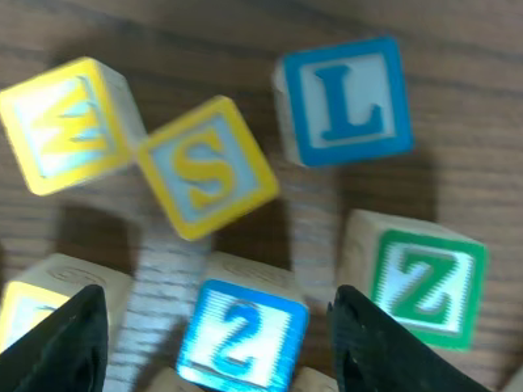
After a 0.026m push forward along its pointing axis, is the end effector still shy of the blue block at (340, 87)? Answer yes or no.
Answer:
Yes
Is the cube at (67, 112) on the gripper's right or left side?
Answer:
left
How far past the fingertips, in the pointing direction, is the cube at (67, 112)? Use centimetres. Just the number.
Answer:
3.9
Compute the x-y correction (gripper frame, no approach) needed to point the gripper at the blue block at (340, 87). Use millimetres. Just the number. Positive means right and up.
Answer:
(+34, +40)
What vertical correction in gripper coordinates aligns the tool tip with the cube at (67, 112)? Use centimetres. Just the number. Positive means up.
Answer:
+3.3
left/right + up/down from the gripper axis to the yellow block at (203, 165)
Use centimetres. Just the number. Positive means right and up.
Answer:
(-0.2, +2.1)
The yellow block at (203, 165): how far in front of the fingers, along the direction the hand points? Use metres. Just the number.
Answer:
0.031
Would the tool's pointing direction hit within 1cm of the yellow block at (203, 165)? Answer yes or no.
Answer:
No
